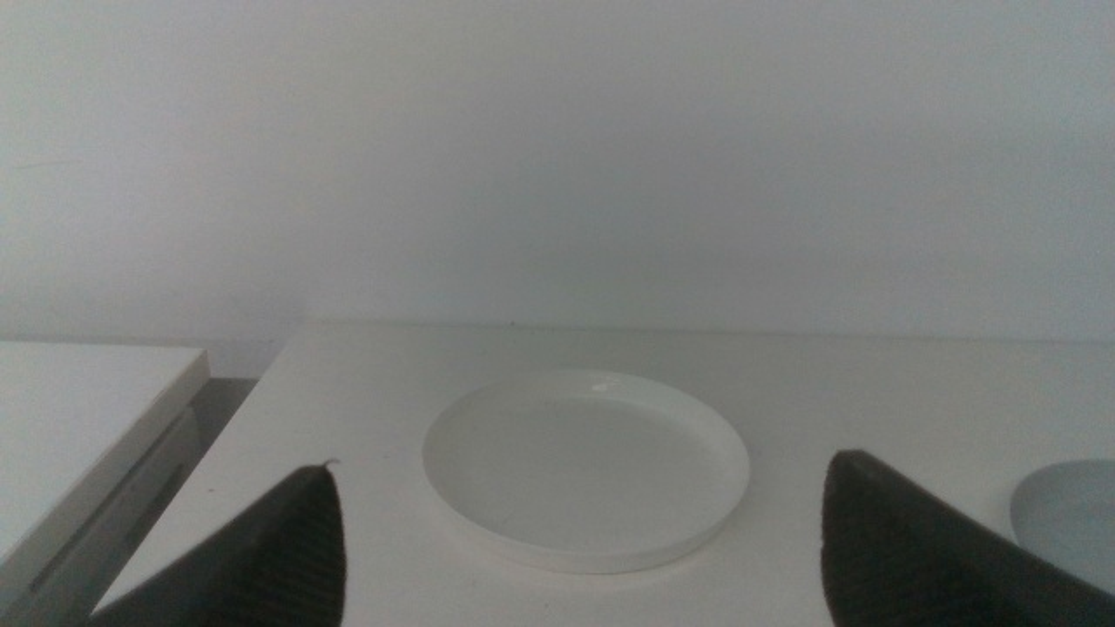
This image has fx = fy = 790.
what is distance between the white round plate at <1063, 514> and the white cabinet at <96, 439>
22.8 inches
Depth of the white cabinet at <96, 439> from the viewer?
19.8 inches
